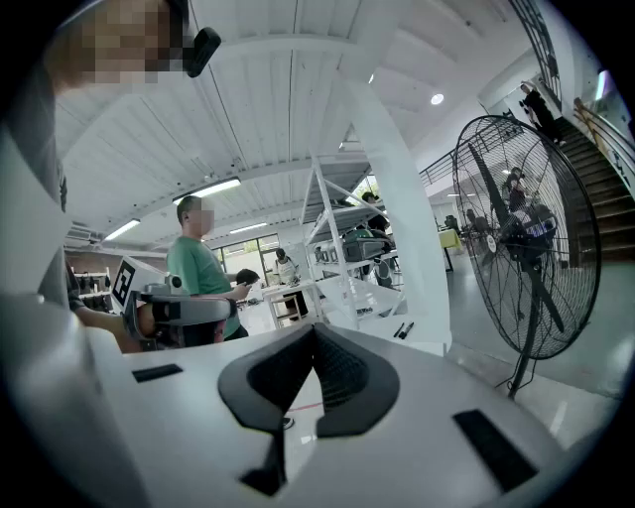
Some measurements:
Operator: Report the depth value at pixel (430, 251).
Robot: 0.89 metres
Operator: need distance pixel (243, 197) to pixel (385, 130)
Robot: 3.33 metres
Operator: Pixel (301, 174) — depth?
Robot: 3.00 metres
